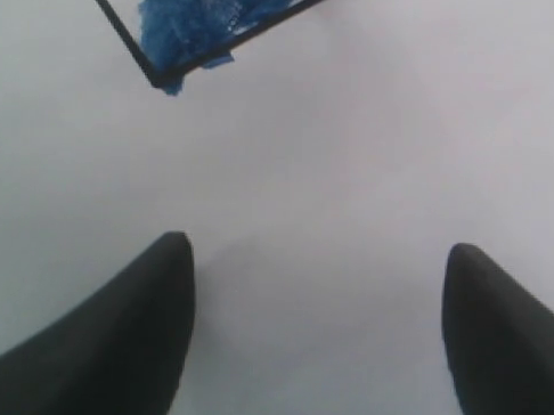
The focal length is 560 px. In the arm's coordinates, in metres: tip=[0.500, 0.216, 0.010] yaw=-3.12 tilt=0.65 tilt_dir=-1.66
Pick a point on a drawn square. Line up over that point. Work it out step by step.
Drawn square: pixel (211, 5)
Where the gripper would land: (318, 310)
Gap right in the picture ~ -0.031 m
Gap up in the picture ~ 0.083 m
Picture right, in the arm's axes = (cos(yaw), sin(yaw)) = (cos(-3.12), sin(-3.12)) = (-1.000, -0.022)
Picture up, in the arm's axes = (-sin(yaw), cos(yaw)) = (0.022, -1.000)
Move = gap right * picture right + gap up * picture up = -0.031 * (-1.000, -0.022) + 0.083 * (0.022, -1.000) = (0.033, -0.082) m
Goal = tip + move = (0.500, 0.216) + (0.033, -0.082) = (0.533, 0.134) m
Length of the move = sqrt(0.033**2 + (-0.082)**2) = 0.088 m
Lined up before moving (within 0.02 m)? 0.088 >= 0.02, so no
